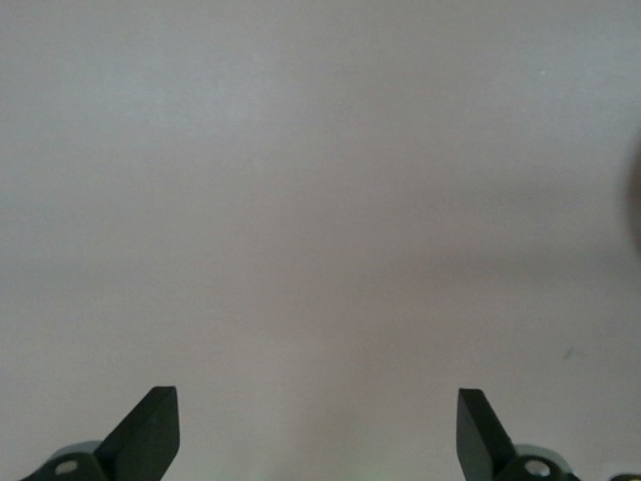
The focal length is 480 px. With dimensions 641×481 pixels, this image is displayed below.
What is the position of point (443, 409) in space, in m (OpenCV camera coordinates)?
(0.177, 0.242, 0.671)

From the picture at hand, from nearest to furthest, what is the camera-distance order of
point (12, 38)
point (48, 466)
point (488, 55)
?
1. point (48, 466)
2. point (488, 55)
3. point (12, 38)

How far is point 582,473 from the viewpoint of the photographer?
677 millimetres

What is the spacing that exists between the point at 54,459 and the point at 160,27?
581 mm

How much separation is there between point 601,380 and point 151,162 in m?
0.682

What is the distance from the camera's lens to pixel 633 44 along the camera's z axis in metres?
0.546

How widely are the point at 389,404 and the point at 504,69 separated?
18.70 inches

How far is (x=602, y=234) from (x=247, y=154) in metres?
0.474

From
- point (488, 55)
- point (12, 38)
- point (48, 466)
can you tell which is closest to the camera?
point (48, 466)

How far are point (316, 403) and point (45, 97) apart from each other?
1.776 feet

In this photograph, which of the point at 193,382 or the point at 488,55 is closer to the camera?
the point at 488,55

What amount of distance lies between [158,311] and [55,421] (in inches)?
9.63

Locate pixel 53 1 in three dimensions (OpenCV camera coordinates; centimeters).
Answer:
(-32.3, -28.9, 58.8)

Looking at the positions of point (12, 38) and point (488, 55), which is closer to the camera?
point (488, 55)

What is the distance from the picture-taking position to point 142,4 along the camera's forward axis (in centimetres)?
58.0

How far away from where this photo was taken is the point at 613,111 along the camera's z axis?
56.5 centimetres

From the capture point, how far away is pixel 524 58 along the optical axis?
559mm

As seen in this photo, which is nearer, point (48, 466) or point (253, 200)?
point (48, 466)

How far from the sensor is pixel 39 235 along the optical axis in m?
0.657

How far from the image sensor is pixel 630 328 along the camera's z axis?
624mm

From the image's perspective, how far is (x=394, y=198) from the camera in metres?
0.609

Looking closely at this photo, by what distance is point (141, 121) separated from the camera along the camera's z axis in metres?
0.611

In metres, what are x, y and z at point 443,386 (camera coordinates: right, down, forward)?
(0.175, 0.206, 0.663)
